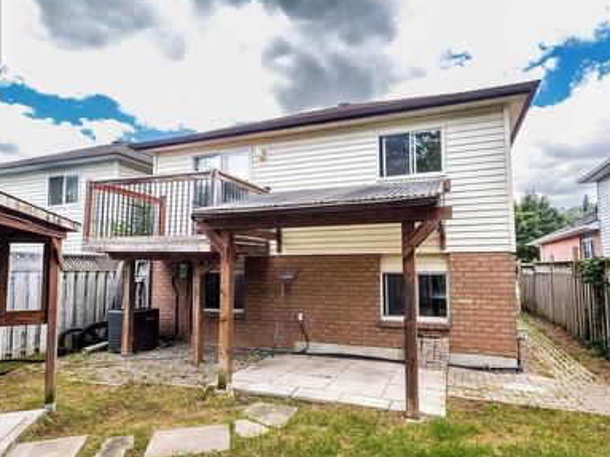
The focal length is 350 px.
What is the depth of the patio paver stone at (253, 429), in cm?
412.5
